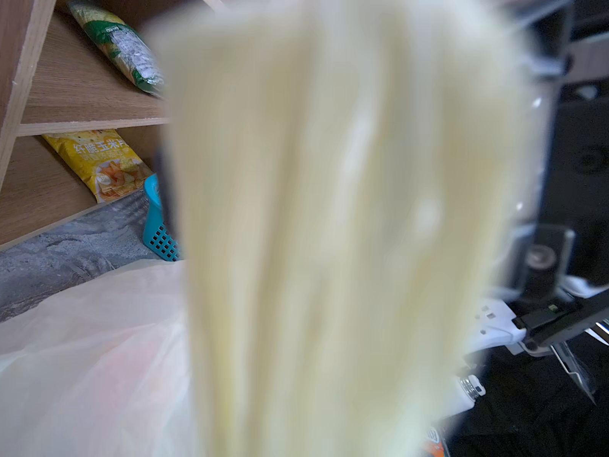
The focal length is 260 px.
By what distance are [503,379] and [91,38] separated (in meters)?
1.390

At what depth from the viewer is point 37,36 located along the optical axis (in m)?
0.144

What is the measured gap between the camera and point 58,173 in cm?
33.2

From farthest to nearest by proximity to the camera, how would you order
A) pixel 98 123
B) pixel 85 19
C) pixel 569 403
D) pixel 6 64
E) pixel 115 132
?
pixel 569 403 > pixel 115 132 > pixel 85 19 > pixel 98 123 > pixel 6 64

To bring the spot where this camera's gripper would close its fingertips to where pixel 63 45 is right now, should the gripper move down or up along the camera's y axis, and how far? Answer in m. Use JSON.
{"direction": "up", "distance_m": 0.251}

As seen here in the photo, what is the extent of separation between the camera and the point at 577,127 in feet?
0.258

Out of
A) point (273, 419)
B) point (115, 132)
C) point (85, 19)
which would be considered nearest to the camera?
point (273, 419)

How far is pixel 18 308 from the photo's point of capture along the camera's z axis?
0.756 feet

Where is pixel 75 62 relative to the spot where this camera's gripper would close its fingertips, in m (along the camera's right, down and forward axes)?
(-0.249, -0.230, 0.177)

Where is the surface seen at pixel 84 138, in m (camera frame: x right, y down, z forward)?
(-0.352, -0.134, 0.375)

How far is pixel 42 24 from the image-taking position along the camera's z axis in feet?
0.466

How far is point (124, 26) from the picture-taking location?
0.317m

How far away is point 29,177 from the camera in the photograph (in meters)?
0.298

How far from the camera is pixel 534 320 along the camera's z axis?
0.350m

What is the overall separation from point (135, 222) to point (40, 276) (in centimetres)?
15.9

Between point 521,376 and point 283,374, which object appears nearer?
point 283,374

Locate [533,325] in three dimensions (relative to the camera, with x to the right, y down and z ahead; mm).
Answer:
(282, 113, 349)

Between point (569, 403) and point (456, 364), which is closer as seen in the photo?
point (456, 364)

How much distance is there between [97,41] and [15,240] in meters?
0.243

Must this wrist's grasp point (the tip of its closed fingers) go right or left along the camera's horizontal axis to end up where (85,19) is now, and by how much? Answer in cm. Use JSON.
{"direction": "left", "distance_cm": 25.5}

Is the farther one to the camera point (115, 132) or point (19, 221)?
point (115, 132)

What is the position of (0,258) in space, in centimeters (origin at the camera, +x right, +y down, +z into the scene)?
(-33.2, 2.9, 24.3)

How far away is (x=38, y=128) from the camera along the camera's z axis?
185mm

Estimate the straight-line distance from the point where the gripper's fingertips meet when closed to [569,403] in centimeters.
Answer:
127.6

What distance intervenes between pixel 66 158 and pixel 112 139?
8.9 cm

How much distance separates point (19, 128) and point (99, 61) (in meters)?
0.192
